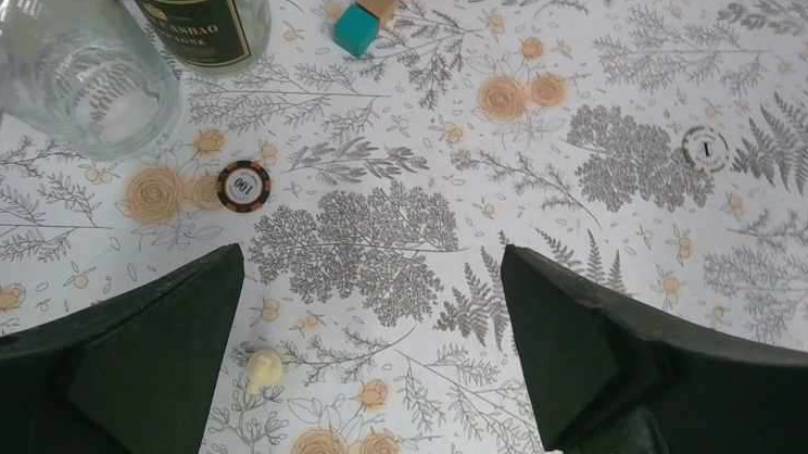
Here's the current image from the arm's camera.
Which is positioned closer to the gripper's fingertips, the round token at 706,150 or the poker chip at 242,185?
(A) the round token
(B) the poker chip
B

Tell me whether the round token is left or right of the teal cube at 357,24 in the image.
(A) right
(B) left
A

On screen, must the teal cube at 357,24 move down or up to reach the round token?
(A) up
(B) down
B

